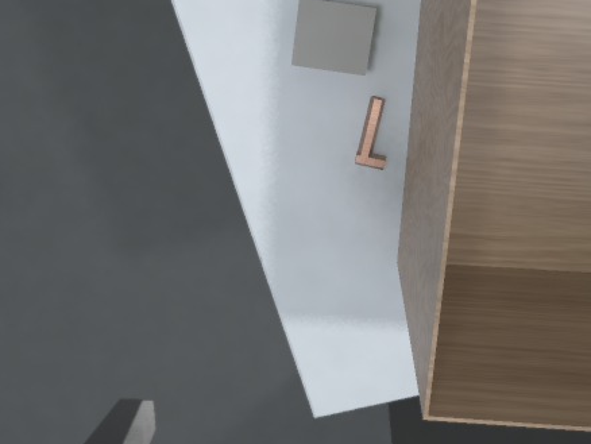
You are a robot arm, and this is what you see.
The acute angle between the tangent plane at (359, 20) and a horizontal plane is 0 degrees.
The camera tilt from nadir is 20 degrees.
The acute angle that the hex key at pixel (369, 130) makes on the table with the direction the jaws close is 78 degrees.
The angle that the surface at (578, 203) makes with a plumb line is 90 degrees.
